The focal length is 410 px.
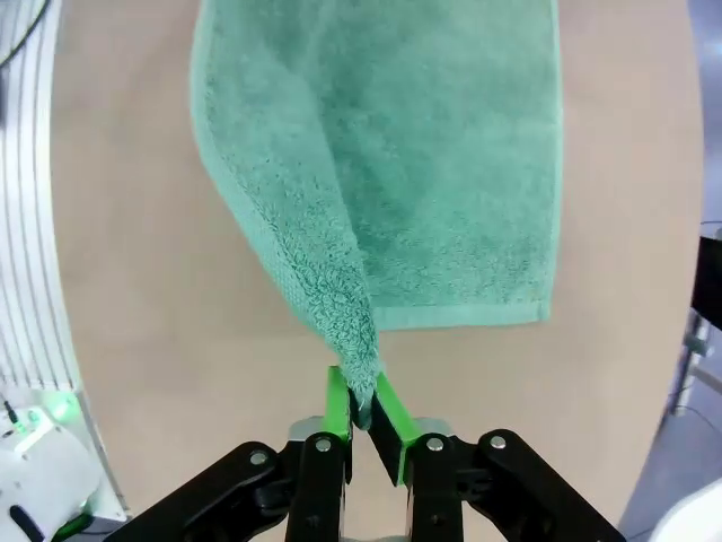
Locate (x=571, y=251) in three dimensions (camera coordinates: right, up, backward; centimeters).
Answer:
(16.9, 2.2, -30.3)

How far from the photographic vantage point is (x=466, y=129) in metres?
0.272

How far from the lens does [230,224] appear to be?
0.277 meters

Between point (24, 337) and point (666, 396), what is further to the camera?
point (24, 337)

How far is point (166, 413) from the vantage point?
12.12 inches

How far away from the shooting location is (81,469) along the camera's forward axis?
42.8 cm

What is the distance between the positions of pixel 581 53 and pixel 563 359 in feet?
0.862

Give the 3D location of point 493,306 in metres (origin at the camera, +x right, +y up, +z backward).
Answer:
(0.101, -0.021, -0.306)

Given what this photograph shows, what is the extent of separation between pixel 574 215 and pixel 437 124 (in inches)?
5.26

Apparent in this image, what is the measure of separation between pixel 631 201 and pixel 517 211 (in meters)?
0.118

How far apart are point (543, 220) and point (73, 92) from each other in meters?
0.384

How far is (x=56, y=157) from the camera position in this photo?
0.250 m

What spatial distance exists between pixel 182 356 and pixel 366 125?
222 millimetres

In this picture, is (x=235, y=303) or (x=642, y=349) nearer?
(x=235, y=303)

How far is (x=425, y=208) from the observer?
0.929ft

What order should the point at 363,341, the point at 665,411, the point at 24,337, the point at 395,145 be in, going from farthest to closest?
1. the point at 665,411
2. the point at 24,337
3. the point at 395,145
4. the point at 363,341

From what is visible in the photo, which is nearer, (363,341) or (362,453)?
(363,341)

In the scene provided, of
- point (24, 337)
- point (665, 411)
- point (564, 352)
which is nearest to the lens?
point (564, 352)

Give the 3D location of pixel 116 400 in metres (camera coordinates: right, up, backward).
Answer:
(-0.216, -0.106, -0.302)

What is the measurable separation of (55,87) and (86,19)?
60mm

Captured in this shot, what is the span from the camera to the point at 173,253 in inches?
10.93

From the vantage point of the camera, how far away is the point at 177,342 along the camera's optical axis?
29.4 centimetres

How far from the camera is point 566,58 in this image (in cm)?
26.6
